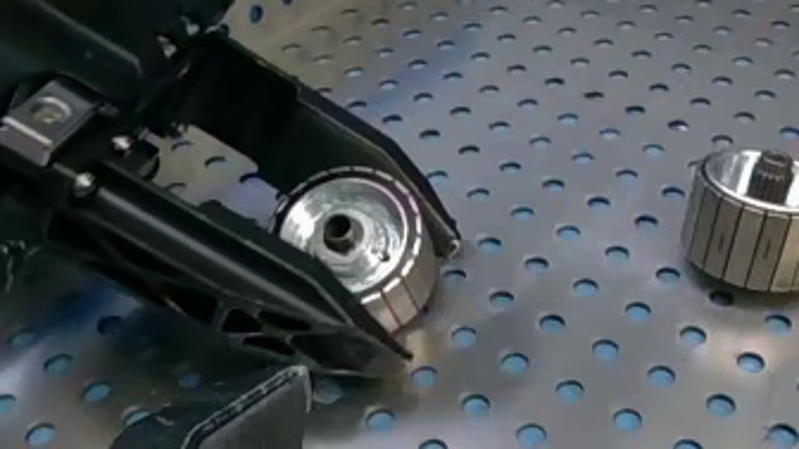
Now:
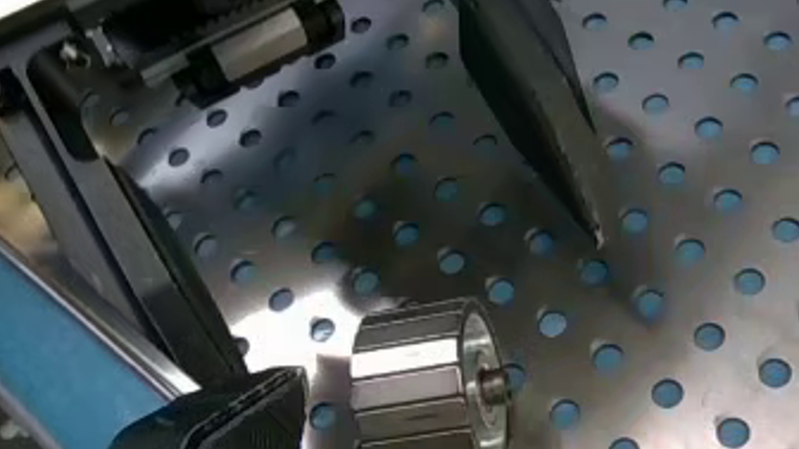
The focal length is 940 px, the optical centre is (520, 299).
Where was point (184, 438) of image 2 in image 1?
on the gripper
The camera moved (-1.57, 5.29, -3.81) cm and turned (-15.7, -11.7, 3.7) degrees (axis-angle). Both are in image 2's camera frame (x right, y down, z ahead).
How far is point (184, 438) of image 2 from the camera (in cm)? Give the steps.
Same point in image 1: it moves with the camera, so can't triangulate
Estimated depth ≈ 7.8 cm
